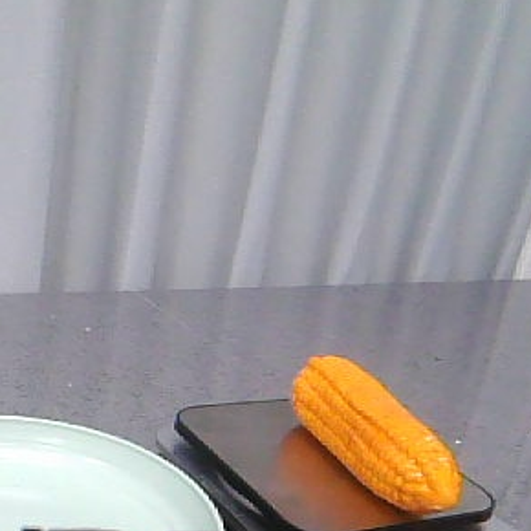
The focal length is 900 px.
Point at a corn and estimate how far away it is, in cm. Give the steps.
Position in the image: (394, 455)
Edges: (348, 468), (405, 408)
Apparent size = sqrt((405 - 348)**2 + (468 - 408)**2) = 83 px
Actual size ~ 4.5 cm
Distance = focal length * actual size / apparent size = 900 * 4.5 / 83 = 48.8 cm
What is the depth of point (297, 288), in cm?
94.2
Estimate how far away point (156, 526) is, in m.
0.47
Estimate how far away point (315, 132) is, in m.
0.86
